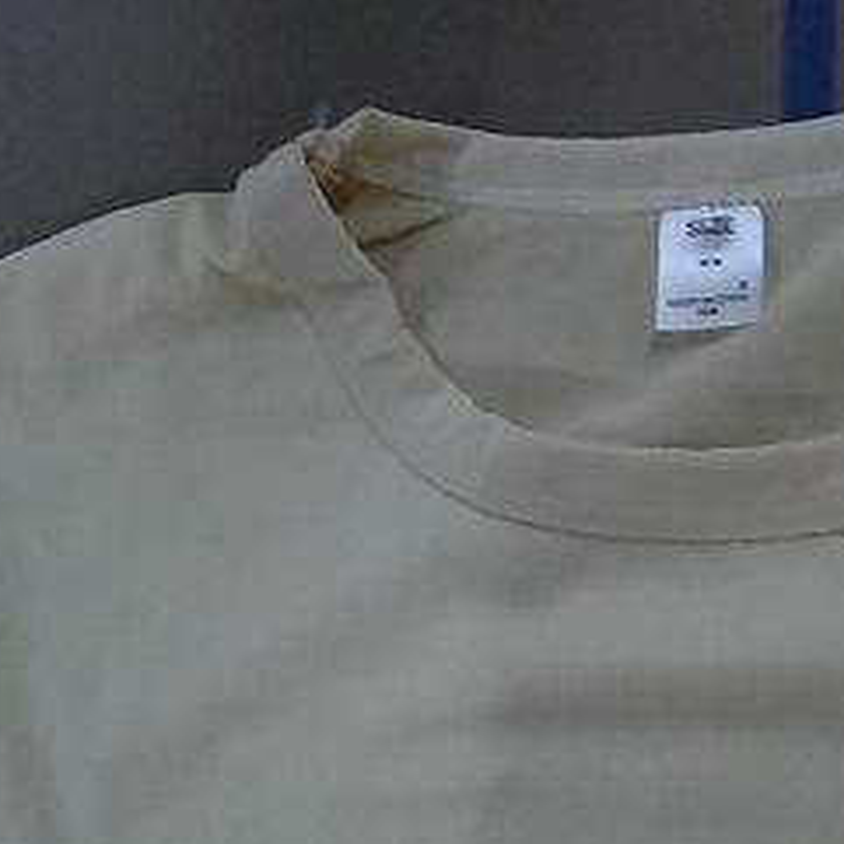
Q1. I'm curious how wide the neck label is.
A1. 2.2 cm

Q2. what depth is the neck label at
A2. 31.6 cm

